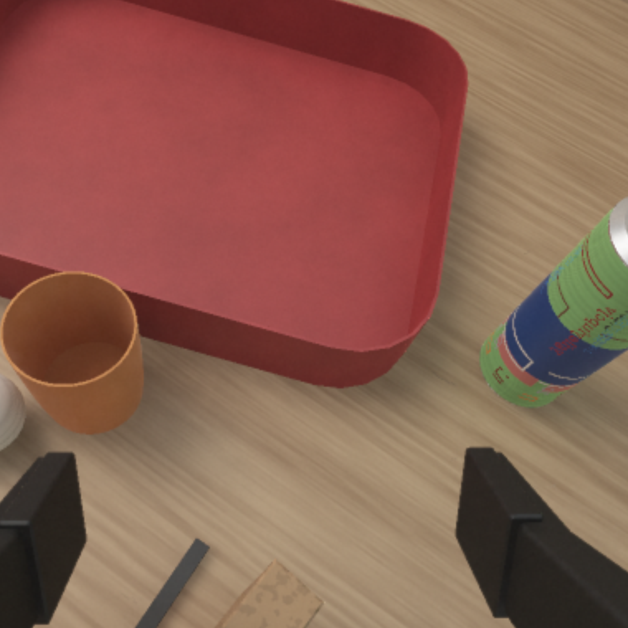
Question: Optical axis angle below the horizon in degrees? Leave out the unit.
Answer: 58

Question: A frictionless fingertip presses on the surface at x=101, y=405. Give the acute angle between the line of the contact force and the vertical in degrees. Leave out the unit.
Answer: 89

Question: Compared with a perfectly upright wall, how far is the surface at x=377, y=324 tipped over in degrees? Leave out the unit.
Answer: 90

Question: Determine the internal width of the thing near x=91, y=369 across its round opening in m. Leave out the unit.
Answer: 0.056

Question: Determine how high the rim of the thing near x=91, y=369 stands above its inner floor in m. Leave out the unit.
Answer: 0.065

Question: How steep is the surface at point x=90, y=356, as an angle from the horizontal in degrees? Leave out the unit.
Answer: 0

